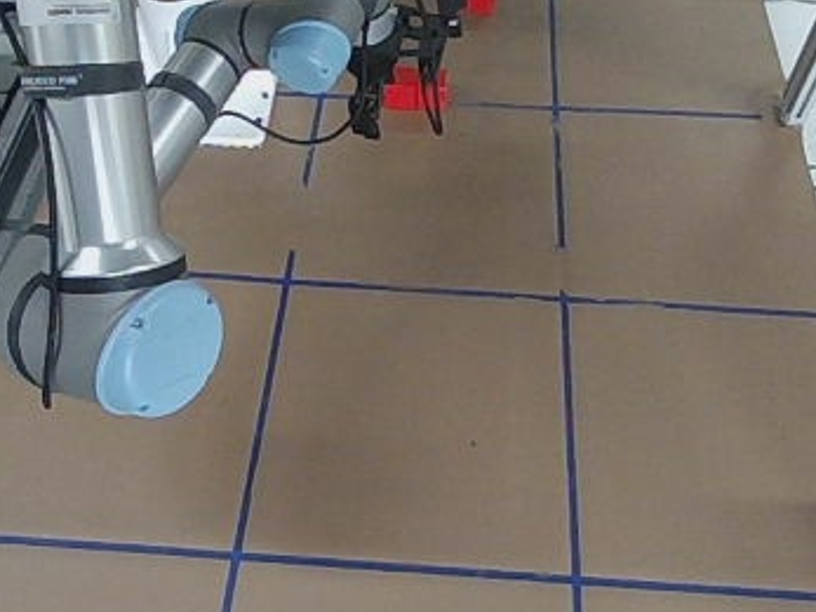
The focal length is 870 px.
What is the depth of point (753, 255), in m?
1.29
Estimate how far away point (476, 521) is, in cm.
105.1
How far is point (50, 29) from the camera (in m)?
0.63
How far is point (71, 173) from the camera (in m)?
0.66
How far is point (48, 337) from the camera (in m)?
0.71
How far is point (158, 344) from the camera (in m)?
0.69
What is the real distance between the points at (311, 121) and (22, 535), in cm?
77.5
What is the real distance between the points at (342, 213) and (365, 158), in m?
0.12
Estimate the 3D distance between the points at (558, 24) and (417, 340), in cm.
74.2
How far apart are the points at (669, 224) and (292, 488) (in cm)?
68.9
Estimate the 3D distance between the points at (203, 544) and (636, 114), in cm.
97.6
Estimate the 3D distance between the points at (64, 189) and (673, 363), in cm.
82.5
